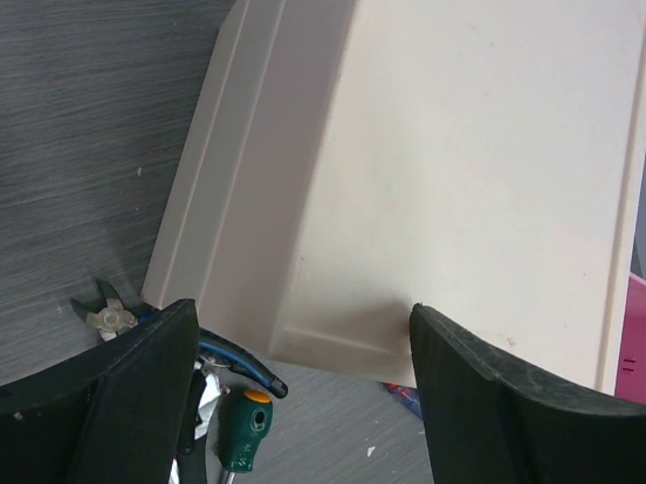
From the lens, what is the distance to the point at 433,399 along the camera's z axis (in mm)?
118

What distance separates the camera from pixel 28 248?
0.297 m

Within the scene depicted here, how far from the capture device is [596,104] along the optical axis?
0.210 metres

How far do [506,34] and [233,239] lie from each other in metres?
0.132

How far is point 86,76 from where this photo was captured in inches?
12.59

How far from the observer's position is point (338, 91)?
0.140m

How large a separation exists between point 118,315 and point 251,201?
18.4cm

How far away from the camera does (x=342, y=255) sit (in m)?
0.138

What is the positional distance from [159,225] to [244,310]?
0.216 metres

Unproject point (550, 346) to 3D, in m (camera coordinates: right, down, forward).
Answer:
(0.092, 0.043, 0.187)

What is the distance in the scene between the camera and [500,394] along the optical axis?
79 mm

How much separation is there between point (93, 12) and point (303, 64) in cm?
24.5

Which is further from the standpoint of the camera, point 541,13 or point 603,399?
point 541,13

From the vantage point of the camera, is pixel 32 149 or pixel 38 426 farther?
pixel 32 149

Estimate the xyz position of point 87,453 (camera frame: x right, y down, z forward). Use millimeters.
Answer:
(-39, 35, 72)

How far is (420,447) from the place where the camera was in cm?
45.7

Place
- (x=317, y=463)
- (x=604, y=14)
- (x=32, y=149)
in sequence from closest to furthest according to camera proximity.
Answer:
(x=604, y=14), (x=32, y=149), (x=317, y=463)

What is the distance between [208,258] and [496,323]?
0.122 m

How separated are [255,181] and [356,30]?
0.064m

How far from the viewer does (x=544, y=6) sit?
19.4 cm

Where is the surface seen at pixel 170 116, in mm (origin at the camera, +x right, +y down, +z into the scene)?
(-116, -96, 348)

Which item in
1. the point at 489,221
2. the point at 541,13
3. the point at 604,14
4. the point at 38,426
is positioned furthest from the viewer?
the point at 604,14

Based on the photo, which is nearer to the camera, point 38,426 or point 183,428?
point 38,426
